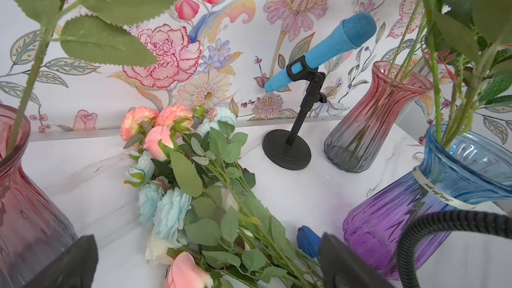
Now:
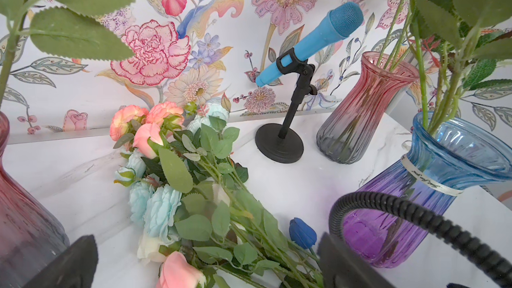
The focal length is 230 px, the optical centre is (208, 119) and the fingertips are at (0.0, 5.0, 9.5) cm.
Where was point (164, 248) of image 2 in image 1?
[172, 251]
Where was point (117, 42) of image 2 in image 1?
[142, 49]
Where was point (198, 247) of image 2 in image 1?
[206, 251]
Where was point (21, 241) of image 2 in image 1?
[35, 239]
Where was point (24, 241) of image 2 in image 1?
[37, 239]
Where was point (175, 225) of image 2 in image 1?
[185, 228]
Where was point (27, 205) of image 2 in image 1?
[41, 204]
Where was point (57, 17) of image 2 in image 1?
[86, 24]
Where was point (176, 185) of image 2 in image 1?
[186, 188]
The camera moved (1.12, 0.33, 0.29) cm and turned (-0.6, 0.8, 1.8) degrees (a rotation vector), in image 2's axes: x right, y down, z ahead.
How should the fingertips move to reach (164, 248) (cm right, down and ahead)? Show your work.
In image 1: (172, 251)
Lens distortion: small
Without the rotation = (172, 251) rotated by (0.6, -0.8, -1.8) degrees = (173, 249)
Disparity in x = 173 - 164 = 9 px, too small to triangulate
Depth by eye ~ 30.0 cm
Right of the camera ~ -5.8 cm
Down from the camera ~ 15.8 cm
From the fingertips = (right, down, depth) - fingertips = (-5.8, 15.8, 30.0) - (0.0, 5.0, 9.5) = (-5.8, 10.8, 20.5) cm
If I closed now, would that point be between the fingertips? no
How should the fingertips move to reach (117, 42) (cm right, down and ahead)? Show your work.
In image 1: (142, 49)
Lens distortion: small
Without the rotation = (142, 49) rotated by (0.6, -0.8, -1.8) degrees = (136, 48)
Disparity in x = 136 - 117 = 19 px
Pixels from centre = 136 - 208 = -72 px
Depth = (focal length * move right - pixels from centre * move ahead) / disparity = (230 * 1.12 - (-72) * 0.29) / 19 = (257.6 - (-20.88)) / 19 = 278.48 / 19 = 14.7 cm
Right of the camera ~ -5.8 cm
Down from the camera ~ -4.6 cm
From the fingertips = (right, down, depth) - fingertips = (-5.8, -4.6, 14.7) - (0.0, 5.0, 9.5) = (-5.8, -9.6, 5.2) cm
If I closed now, would that point be between the fingertips? no
